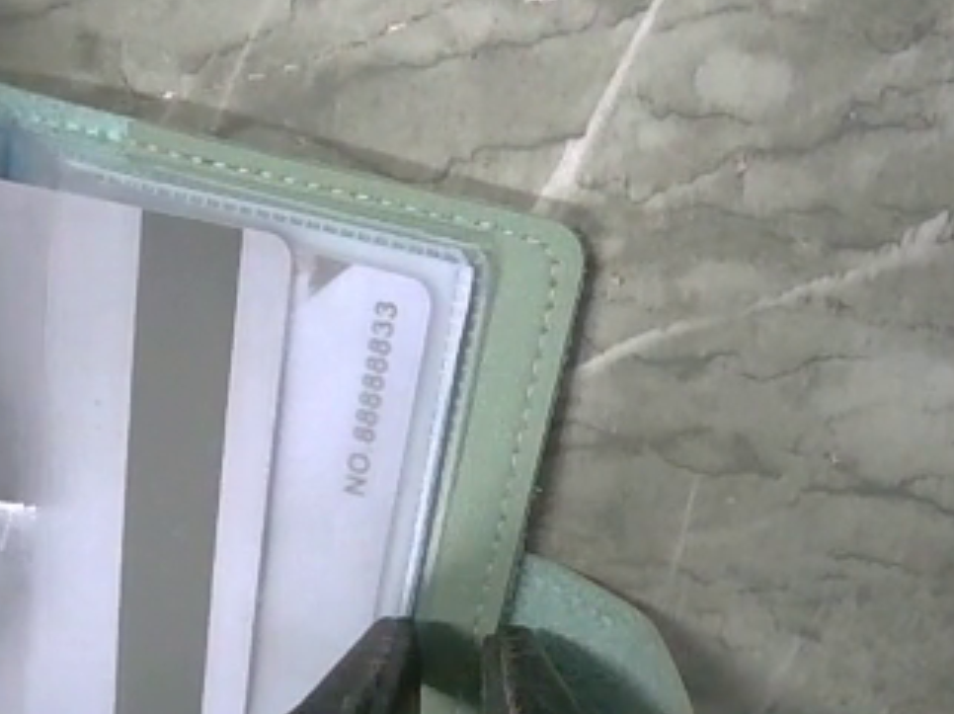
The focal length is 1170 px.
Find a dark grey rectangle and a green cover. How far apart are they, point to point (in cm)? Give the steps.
Dark grey rectangle: pixel (188, 262), depth ≈ 14.6 cm
Green cover: pixel (528, 262), depth ≈ 13.6 cm
Offset across the image ≈ 4.2 cm
Depth offset = 14.6 − 13.6 = 1.0 cm
Total distance = √(offset across the image² + depth offset²) = √(4.2² + 1.0²) = 4.3 cm
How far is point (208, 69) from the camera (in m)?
0.142
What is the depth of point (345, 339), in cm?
14.3
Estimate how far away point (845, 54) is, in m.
0.122
